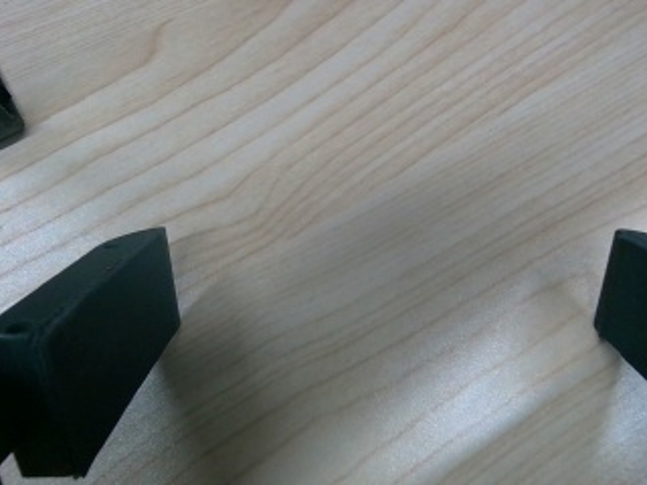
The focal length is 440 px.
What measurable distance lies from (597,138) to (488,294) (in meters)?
0.07

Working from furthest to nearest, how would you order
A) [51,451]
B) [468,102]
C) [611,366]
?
[468,102] > [611,366] > [51,451]

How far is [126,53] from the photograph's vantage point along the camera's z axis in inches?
6.23

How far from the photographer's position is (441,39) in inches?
6.12

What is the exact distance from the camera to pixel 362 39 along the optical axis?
0.514 feet

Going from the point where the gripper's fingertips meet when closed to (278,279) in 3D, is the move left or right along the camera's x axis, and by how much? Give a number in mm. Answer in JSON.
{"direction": "left", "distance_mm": 29}

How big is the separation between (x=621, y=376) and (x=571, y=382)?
0.043 ft

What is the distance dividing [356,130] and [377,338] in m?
0.07

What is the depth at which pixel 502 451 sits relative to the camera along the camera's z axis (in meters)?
0.10

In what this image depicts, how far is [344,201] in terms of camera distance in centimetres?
13.0

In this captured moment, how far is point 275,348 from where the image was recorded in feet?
0.37

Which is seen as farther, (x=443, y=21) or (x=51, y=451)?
(x=443, y=21)

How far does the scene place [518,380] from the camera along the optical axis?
0.350 ft

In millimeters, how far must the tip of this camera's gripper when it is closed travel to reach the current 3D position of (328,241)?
21

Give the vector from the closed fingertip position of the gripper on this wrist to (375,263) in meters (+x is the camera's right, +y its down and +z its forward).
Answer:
(-0.002, 0.004, 0.011)

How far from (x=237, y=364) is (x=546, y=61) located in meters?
0.14

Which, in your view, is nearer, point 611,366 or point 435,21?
point 611,366

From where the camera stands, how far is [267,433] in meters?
0.11

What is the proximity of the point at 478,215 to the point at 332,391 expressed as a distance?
65 mm

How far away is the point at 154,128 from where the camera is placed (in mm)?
144

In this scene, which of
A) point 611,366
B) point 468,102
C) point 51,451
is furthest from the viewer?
point 468,102

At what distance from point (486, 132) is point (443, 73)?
0.090 ft

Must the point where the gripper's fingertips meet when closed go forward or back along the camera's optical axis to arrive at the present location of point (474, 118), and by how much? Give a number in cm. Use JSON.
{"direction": "forward", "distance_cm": 3.0}

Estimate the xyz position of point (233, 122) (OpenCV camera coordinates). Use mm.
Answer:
(-29, -39, 144)

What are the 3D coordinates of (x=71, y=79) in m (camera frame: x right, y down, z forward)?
(-0.086, -0.056, 0.154)

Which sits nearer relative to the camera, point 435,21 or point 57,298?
point 57,298

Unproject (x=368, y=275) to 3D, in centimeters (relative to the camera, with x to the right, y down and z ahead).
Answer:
(1.3, 0.9, 12.0)
